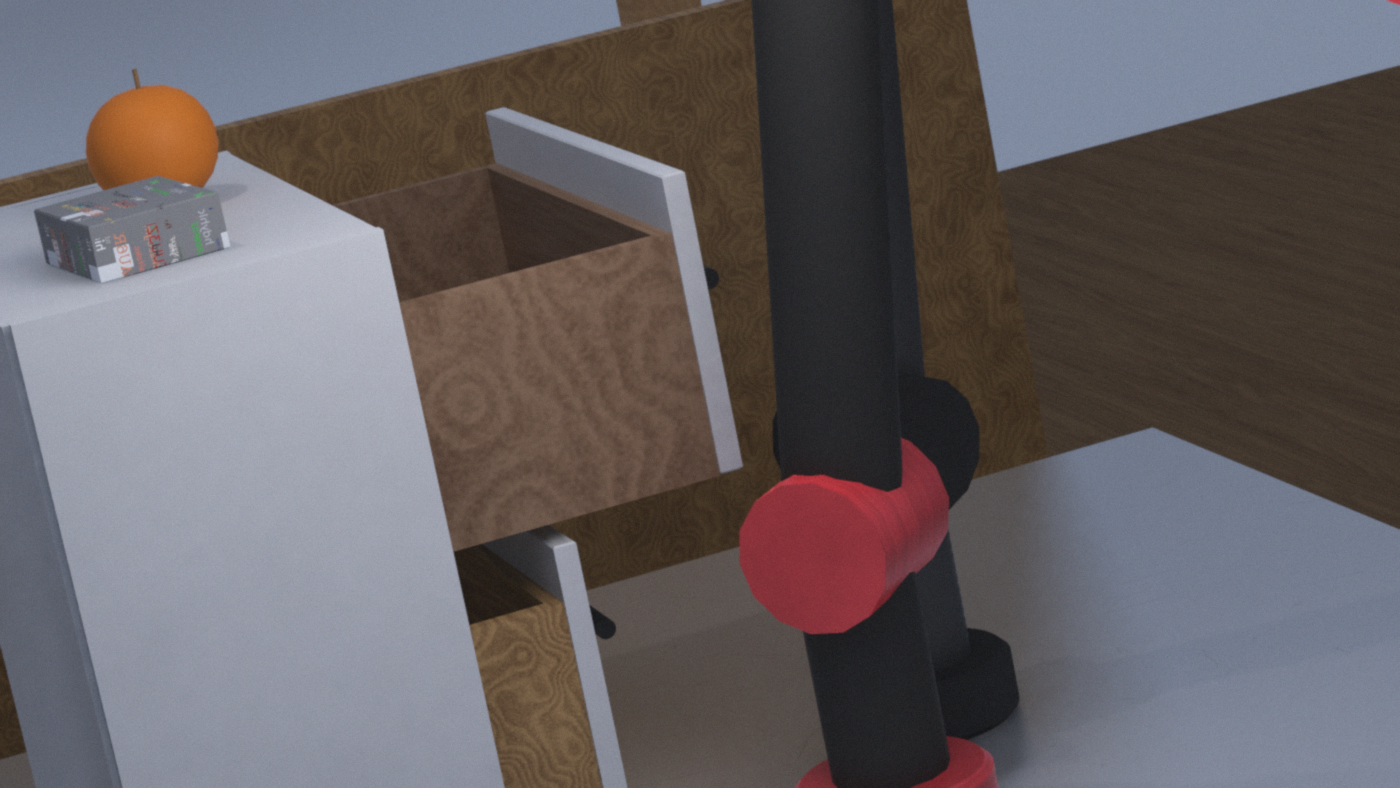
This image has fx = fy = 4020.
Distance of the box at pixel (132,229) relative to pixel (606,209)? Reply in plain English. The actual distance between pixel (606,209) and the box at pixel (132,229) is close to 0.27m.
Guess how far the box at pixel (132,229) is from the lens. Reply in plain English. The box at pixel (132,229) appears at a camera distance of 1.91m.
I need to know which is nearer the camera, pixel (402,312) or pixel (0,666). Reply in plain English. For pixel (402,312) versus pixel (0,666), closer to the camera is pixel (402,312).
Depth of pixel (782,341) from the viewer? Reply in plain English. Seen from the camera, pixel (782,341) lies at a depth of 1.88m.
